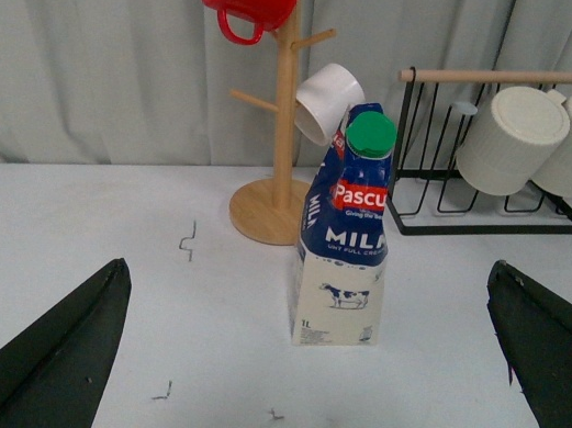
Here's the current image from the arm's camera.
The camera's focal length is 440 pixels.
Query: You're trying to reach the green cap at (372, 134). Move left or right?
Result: right
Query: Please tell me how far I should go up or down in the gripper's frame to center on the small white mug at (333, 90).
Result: down by 9.0 centimetres
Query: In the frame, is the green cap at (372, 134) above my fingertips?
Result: yes
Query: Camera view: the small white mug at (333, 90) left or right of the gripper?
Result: right
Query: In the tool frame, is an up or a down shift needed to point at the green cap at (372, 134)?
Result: down
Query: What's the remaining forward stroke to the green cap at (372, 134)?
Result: 18.2 centimetres
